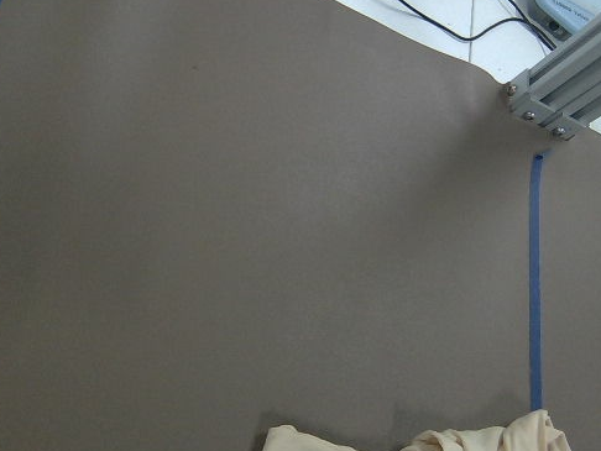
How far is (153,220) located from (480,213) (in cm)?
23.9

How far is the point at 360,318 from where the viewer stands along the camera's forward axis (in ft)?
1.150

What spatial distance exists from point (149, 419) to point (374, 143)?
0.235 m

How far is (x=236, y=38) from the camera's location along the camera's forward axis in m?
0.391

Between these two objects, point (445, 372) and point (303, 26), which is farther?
point (303, 26)

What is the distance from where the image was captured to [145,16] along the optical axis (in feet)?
1.205

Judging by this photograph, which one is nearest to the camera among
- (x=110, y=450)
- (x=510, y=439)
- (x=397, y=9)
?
(x=110, y=450)

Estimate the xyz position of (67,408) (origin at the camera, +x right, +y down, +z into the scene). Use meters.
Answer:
(-0.109, 0.085, 0.267)

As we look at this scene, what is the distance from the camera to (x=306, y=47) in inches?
16.32

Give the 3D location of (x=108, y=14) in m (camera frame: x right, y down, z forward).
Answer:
(-0.120, -0.132, 0.356)

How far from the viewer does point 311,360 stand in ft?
1.073

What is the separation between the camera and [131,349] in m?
0.289

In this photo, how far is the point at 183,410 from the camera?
11.35 inches

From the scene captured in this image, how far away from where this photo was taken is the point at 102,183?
0.315m

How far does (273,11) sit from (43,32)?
6.28 inches

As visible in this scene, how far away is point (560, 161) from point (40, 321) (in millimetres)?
417

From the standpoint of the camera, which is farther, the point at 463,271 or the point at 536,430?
the point at 463,271

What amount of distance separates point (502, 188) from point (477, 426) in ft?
0.600

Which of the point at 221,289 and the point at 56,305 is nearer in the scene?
the point at 56,305

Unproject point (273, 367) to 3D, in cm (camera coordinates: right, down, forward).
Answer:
(-1.5, 7.8, 31.6)

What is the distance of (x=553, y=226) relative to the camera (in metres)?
0.452

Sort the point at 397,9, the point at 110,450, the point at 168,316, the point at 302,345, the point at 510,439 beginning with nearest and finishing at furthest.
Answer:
the point at 110,450, the point at 168,316, the point at 302,345, the point at 510,439, the point at 397,9

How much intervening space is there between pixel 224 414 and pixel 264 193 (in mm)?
133
